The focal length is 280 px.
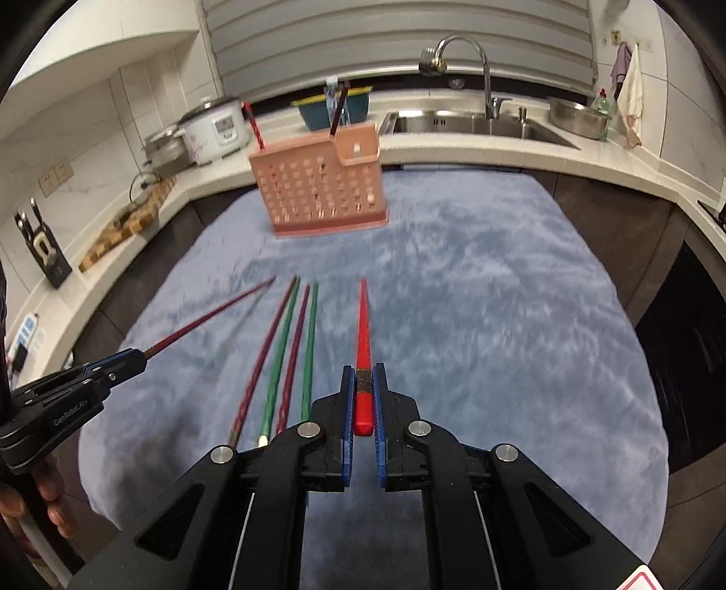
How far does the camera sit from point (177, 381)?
0.848 feet

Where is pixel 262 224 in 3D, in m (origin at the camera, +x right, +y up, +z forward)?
(-0.187, 0.148, 0.479)

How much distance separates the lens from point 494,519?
53 millimetres

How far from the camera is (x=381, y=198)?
0.381 meters

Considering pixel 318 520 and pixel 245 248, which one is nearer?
pixel 318 520

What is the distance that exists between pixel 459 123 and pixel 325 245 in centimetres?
86.7

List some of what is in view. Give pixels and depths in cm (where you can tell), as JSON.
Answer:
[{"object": "bright red chopstick", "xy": [363, 327]}, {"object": "pink holder", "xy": [320, 191], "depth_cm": 36.9}]

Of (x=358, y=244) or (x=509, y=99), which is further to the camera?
(x=509, y=99)

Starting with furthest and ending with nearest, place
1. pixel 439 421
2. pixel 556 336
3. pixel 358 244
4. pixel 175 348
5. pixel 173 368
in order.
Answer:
1. pixel 358 244
2. pixel 175 348
3. pixel 173 368
4. pixel 556 336
5. pixel 439 421

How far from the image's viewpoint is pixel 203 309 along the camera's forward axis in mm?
337

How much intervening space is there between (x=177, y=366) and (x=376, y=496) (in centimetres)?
26.0

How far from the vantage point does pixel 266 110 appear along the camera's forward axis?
102.3cm

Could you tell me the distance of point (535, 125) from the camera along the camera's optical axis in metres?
0.722

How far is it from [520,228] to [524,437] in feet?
0.950

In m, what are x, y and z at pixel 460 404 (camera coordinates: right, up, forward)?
(0.076, -0.078, 0.204)

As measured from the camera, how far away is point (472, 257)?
1.031 ft

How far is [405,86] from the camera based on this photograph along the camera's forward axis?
903 mm

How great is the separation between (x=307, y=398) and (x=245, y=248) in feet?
0.991
